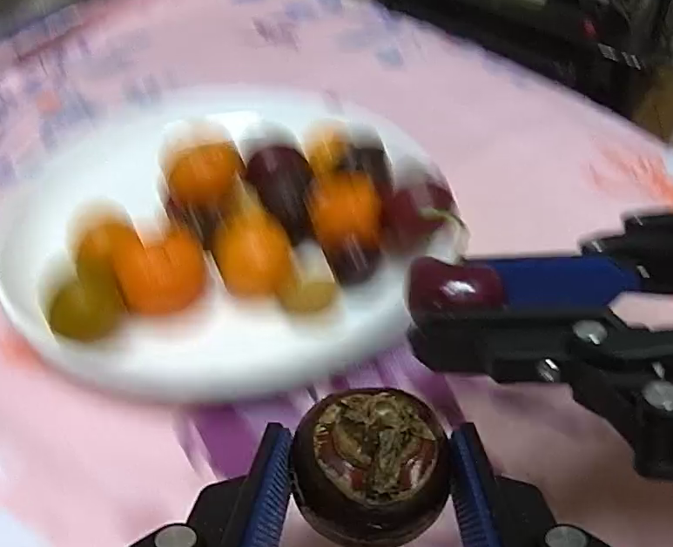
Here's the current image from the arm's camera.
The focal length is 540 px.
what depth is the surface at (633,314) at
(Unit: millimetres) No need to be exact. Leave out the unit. 272
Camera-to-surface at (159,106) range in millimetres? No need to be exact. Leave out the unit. 362
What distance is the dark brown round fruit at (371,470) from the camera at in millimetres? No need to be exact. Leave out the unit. 100
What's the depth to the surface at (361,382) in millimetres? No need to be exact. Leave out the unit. 240
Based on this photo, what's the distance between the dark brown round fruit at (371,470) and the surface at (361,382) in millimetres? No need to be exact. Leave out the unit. 140
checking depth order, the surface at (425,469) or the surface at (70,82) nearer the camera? surface at (425,469)
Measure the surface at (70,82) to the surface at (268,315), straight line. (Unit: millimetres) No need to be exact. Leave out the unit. 382
